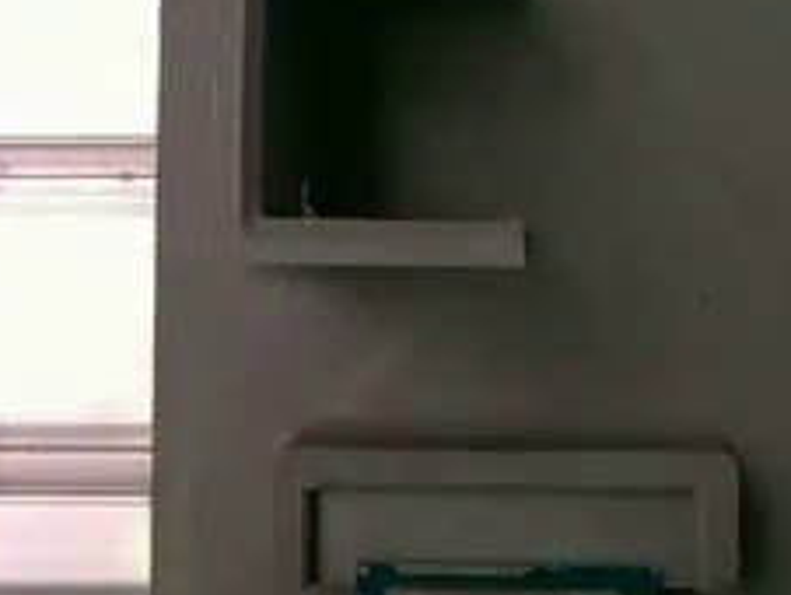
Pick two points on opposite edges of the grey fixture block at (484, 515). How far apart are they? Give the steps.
True size ≈ 5.6 cm
Edges: (281, 514), (736, 518)
Size in pixels = √((736 - 281)² + (518 - 514)²) = 455 px
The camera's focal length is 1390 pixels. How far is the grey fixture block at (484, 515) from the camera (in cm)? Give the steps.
Distance from the camera = focal length · true size / size in pixels = 1390 · 5.6 / 455 = 17.1 cm
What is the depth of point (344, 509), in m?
0.172
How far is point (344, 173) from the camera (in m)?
0.182
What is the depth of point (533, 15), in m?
0.183
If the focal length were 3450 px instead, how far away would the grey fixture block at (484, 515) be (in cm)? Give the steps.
Distance from the camera = focal length · true size / size in pixels = 3450 · 5.6 / 455 = 42.5 cm
